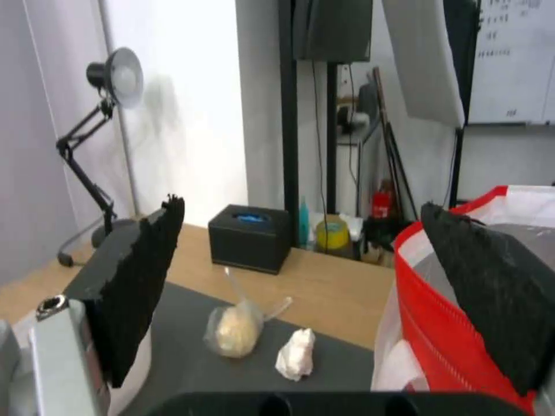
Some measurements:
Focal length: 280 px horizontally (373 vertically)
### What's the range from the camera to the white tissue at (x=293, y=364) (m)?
0.482

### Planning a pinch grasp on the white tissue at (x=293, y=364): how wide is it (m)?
0.058

